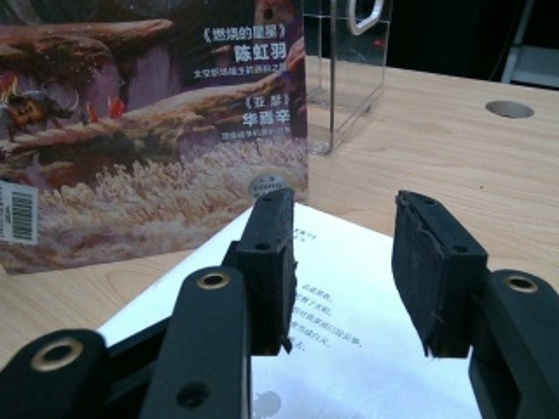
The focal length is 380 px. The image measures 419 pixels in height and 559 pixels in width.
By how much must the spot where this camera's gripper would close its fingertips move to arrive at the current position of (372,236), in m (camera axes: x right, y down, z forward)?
(0.028, 0.005, 0.077)

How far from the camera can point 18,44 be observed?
0.579ft

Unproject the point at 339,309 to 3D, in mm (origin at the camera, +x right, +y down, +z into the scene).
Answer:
(25, 41, 155)

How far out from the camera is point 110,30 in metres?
0.180

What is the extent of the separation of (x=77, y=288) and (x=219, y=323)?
0.664 ft

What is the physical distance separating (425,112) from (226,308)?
1.293ft

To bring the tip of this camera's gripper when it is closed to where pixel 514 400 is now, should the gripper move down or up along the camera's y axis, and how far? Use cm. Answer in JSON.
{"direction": "down", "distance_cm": 2.5}

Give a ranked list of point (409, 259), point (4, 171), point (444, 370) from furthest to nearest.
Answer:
point (4, 171), point (444, 370), point (409, 259)

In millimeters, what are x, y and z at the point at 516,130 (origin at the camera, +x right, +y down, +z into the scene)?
(235, -79, 355)

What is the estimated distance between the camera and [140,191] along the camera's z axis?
8.87 inches

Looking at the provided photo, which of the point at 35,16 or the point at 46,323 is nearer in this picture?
the point at 35,16

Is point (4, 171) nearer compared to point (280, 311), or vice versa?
point (280, 311)

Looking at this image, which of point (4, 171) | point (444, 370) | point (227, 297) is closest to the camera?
point (227, 297)

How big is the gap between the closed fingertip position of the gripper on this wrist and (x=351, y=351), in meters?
0.053

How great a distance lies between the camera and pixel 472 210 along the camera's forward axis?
26.2cm

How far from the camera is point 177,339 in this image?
59 mm

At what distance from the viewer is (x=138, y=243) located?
243 mm

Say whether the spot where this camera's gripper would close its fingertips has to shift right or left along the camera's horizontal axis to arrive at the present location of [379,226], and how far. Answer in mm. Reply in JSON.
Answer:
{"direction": "right", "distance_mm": 50}

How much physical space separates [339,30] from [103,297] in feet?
0.788

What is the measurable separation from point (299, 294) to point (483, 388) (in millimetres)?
100

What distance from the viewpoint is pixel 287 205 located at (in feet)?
0.336

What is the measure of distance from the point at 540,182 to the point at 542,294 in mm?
273

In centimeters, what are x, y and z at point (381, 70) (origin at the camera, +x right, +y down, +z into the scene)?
(10.9, -14.8, 39.5)

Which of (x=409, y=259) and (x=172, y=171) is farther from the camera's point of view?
(x=172, y=171)

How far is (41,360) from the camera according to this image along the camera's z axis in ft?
0.193

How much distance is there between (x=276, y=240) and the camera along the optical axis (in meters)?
0.081

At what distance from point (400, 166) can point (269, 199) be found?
24.0 cm
